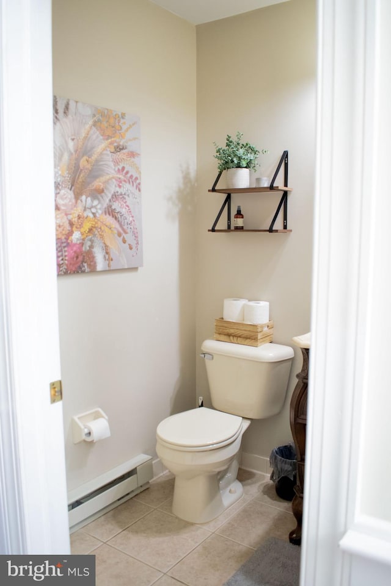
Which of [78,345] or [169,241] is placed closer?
[78,345]

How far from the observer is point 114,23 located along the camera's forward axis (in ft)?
7.74

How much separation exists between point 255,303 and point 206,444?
0.81 m

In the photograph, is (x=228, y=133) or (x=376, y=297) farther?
(x=228, y=133)

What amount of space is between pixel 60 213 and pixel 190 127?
112 cm

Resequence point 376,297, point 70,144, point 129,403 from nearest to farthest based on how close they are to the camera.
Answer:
point 376,297 < point 70,144 < point 129,403

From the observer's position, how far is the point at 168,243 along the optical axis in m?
2.82

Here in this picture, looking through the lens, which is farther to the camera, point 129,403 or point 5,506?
point 129,403

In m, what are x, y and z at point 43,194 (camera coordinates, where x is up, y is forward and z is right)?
(0.25, 1.25, -0.38)

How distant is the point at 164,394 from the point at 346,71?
2.32 meters

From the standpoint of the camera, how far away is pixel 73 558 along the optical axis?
1474 millimetres

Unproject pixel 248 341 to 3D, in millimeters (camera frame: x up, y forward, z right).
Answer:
(-261, 2670, 286)

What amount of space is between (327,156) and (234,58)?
2.15 m

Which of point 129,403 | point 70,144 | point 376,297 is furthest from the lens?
point 129,403

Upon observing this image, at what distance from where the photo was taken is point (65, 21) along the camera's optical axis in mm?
2131

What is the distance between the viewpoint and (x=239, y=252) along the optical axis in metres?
2.84

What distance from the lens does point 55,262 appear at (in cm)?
130

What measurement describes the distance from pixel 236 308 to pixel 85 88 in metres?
1.36

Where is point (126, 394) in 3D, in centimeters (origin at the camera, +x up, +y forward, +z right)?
(-55, 263, -37)

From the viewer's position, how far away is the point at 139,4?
2.48m

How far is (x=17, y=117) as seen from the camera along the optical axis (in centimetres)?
118

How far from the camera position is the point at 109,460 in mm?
2561

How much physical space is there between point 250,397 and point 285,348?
1.07 ft
